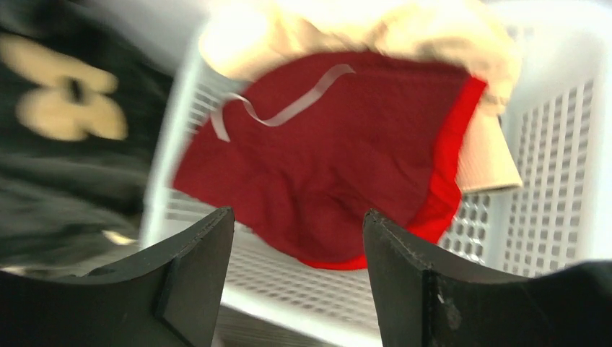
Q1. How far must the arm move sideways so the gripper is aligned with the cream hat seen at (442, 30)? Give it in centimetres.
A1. right by 10.3 cm

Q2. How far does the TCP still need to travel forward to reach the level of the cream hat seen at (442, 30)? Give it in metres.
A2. 0.138 m

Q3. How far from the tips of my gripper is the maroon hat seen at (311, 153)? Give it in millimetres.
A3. 173 mm

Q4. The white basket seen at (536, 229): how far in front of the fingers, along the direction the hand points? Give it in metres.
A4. 0.040 m

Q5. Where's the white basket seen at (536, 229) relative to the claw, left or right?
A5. right

